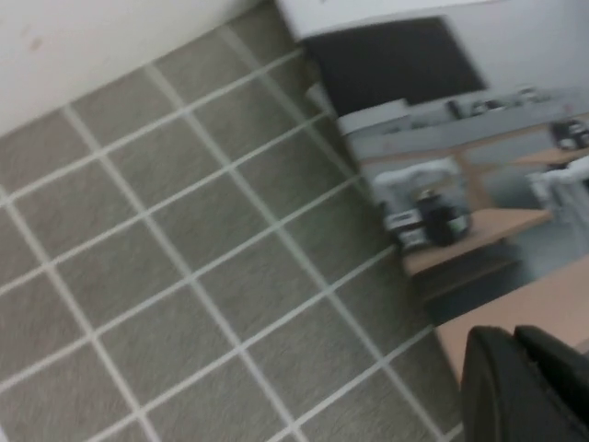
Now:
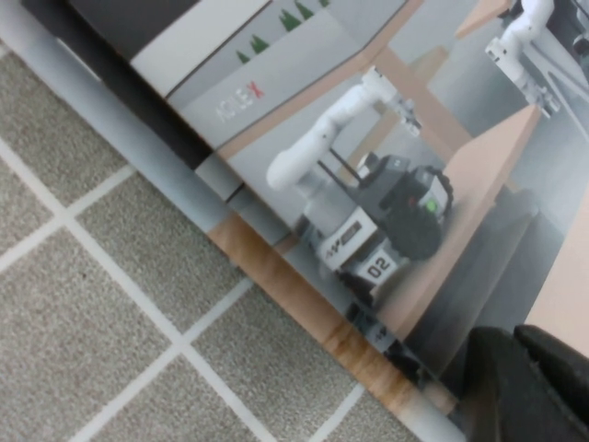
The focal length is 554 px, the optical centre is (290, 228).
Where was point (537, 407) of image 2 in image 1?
on the gripper
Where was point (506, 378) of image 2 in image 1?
on the gripper
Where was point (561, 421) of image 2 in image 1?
on the gripper
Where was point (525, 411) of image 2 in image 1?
on the gripper
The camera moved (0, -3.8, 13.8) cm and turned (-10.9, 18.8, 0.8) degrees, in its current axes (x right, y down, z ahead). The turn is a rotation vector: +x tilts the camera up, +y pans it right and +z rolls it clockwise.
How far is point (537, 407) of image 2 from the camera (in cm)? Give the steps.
Same point in image 1: it moves with the camera, so can't triangulate
Depth ≈ 8.0 cm
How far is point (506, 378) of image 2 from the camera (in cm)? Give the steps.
Same point in image 1: it moves with the camera, so can't triangulate
Depth ≈ 8.8 cm
